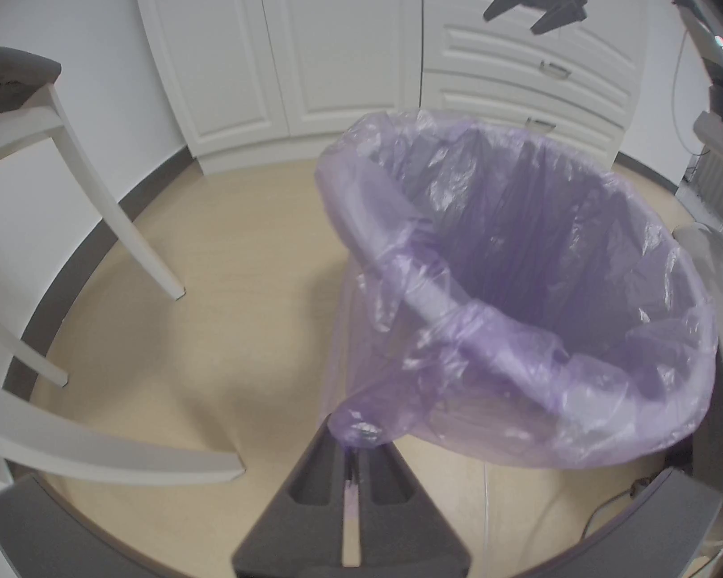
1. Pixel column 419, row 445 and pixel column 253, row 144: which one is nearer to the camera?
pixel column 419, row 445
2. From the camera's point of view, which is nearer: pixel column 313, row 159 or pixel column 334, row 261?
pixel column 334, row 261
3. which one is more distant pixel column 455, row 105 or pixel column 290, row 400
pixel column 455, row 105
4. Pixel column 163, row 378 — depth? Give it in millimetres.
270 millimeters
